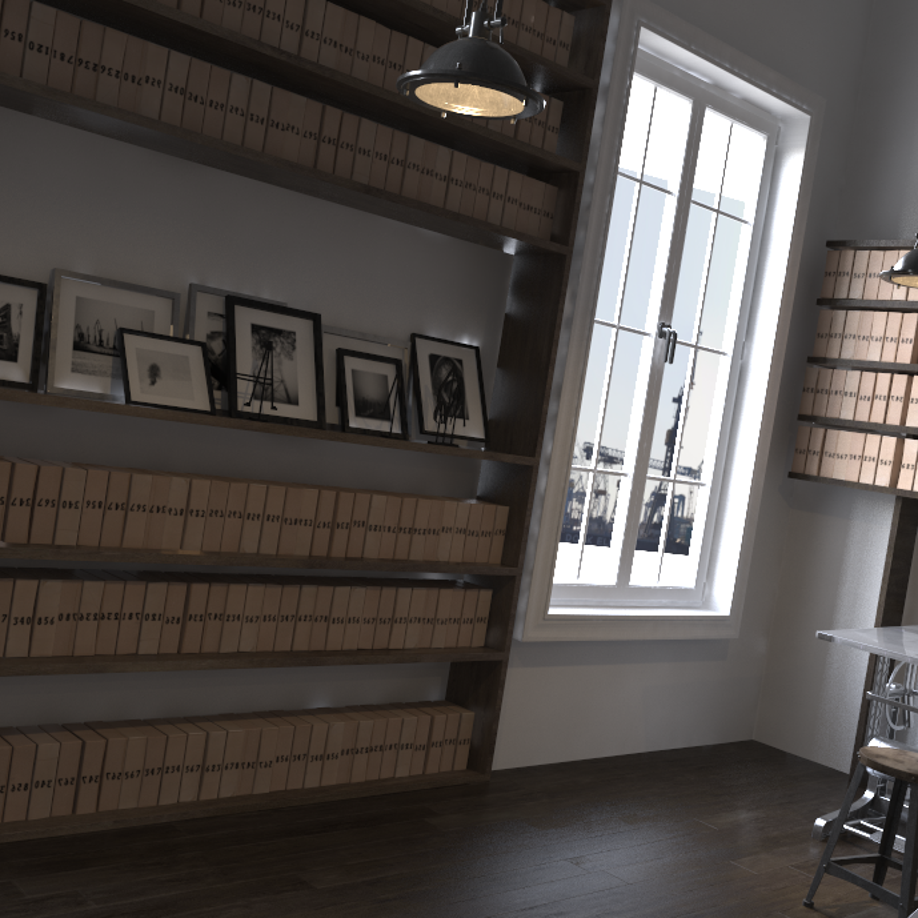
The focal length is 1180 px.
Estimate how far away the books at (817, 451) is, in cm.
552.9
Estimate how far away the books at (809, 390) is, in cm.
557.9
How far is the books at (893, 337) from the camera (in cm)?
530.3
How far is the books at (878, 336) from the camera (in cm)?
535.0
